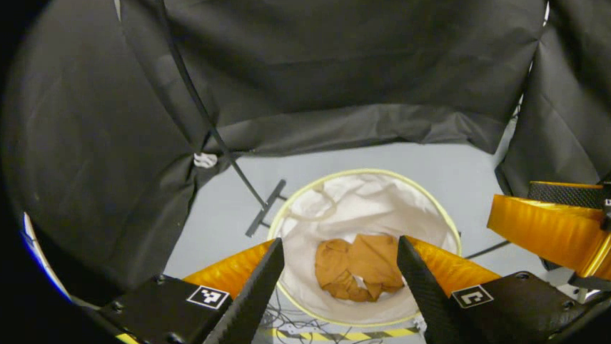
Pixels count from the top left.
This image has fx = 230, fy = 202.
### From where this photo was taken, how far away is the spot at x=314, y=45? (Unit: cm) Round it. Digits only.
68

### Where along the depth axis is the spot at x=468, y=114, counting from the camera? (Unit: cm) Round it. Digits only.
88

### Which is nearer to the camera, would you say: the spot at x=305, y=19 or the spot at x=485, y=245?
spot at x=305, y=19

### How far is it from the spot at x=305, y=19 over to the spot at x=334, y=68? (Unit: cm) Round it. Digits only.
24

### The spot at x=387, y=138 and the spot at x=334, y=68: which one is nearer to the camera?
spot at x=334, y=68

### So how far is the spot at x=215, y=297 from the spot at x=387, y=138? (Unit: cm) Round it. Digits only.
113

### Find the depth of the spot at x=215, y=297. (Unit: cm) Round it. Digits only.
8

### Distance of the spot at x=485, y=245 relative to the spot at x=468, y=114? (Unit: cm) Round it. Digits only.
71

